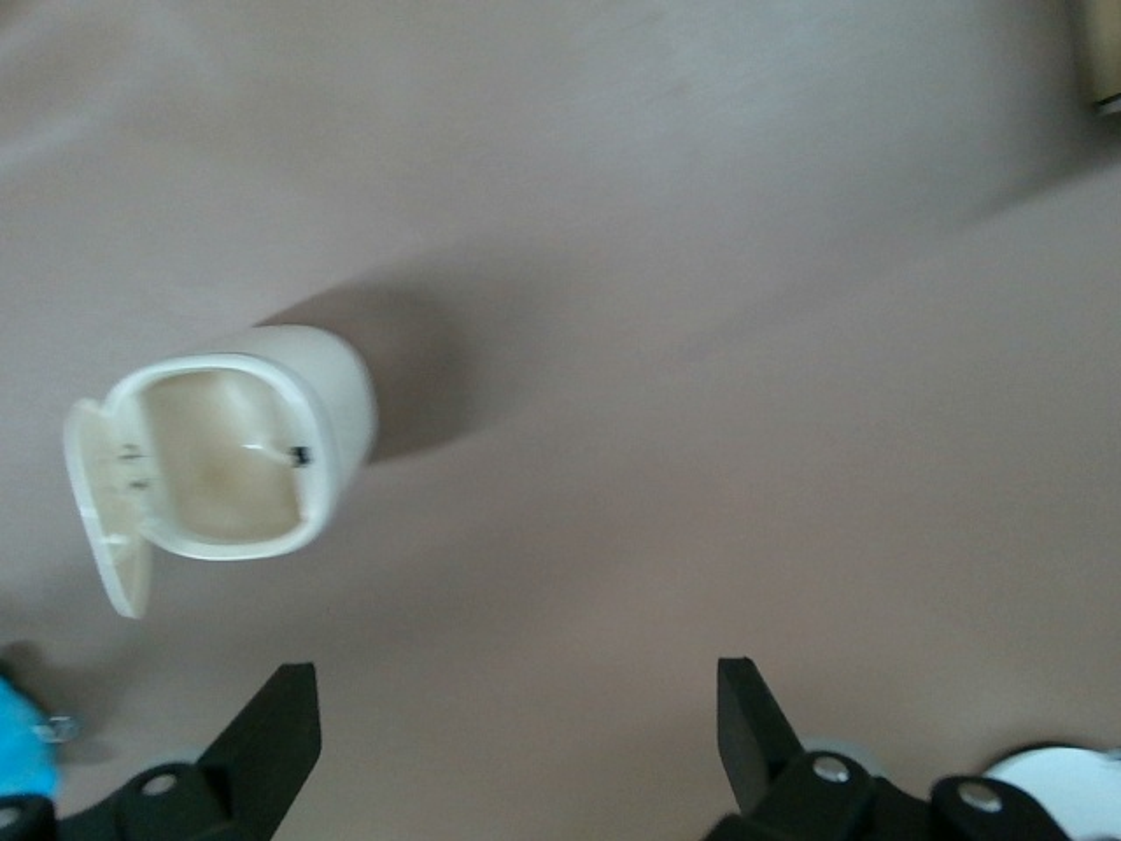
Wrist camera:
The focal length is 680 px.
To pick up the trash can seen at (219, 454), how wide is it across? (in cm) 12.9 cm
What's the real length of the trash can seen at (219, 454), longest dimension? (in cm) 20.3 cm
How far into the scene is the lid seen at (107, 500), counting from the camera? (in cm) 38.6 cm
